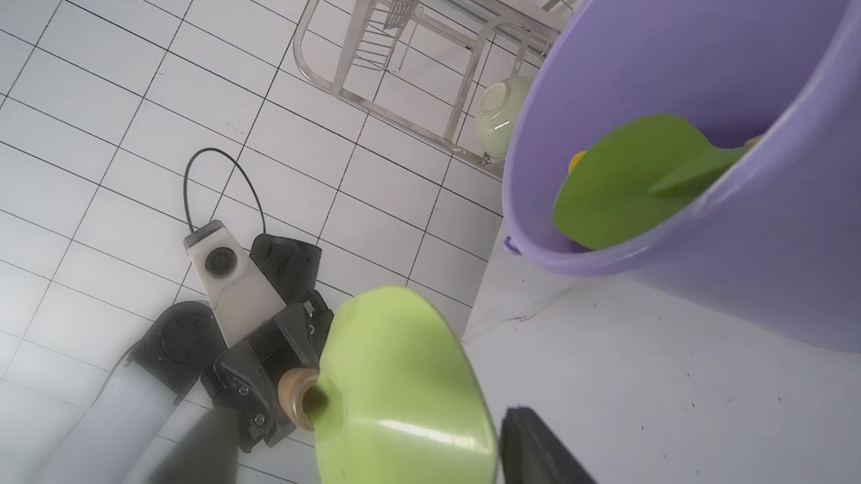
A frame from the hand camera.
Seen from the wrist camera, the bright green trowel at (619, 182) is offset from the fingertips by thirteen centimetres to the right.
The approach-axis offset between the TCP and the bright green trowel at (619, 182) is thirteen centimetres.
